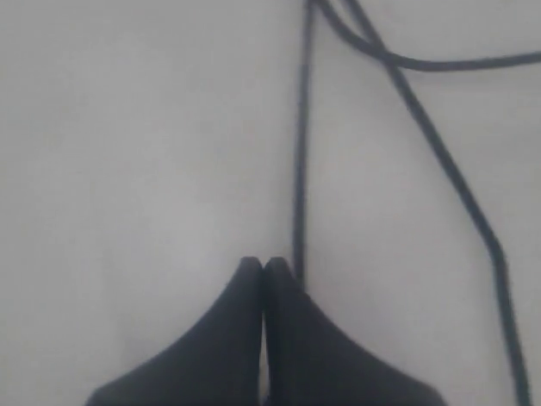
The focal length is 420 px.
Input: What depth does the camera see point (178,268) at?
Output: 25.8 cm
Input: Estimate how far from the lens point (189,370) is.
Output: 6.3 cm
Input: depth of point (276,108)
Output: 28.5 cm
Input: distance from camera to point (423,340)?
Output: 25.3 cm
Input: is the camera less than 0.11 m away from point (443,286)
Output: no
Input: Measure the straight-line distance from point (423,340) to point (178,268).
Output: 15.0 cm
